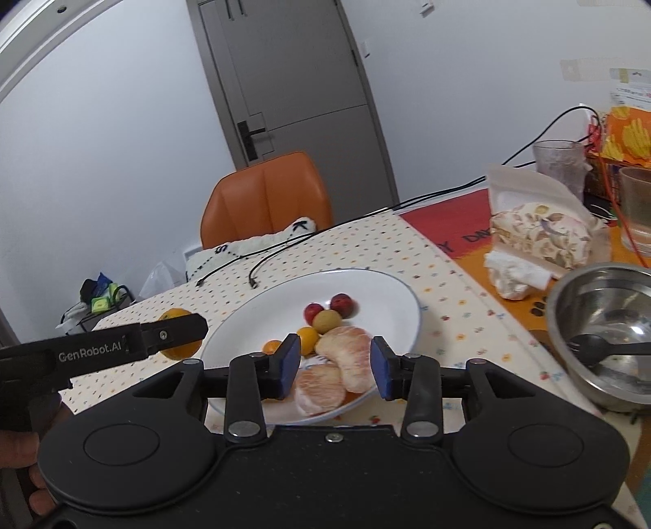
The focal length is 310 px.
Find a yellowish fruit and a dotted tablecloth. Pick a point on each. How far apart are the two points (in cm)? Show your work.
Yellowish fruit: pixel (326, 320), depth ~ 28.3 cm
Dotted tablecloth: pixel (447, 293), depth ~ 30.2 cm
Difference across the image ~ 12.8 cm
Depth difference = 30.2 - 28.3 = 1.9 cm
Distance = sqrt(difference across the image**2 + depth difference**2) = sqrt(12.8**2 + 1.9**2) = 12.9 cm
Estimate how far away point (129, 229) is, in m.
1.579
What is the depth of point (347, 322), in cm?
30.5
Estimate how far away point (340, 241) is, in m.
0.517
